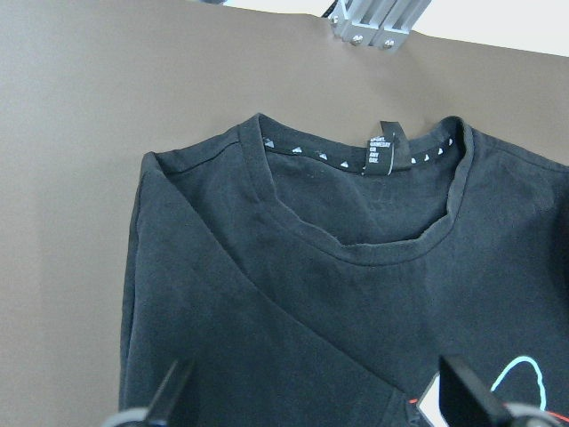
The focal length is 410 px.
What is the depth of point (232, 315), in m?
0.246
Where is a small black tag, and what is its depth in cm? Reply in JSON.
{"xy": [380, 149], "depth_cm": 32.3}
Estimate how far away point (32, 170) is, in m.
0.250
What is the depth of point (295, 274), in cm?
27.4
